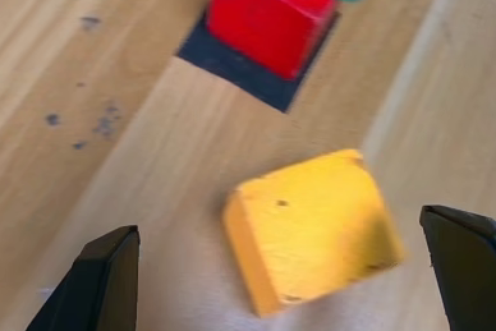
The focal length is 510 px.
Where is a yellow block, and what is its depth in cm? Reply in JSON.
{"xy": [310, 226], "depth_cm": 14.3}
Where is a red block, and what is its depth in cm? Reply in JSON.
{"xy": [266, 15], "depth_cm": 17.1}
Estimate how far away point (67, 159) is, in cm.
18.1
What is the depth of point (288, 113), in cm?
19.5
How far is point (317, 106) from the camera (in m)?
0.197
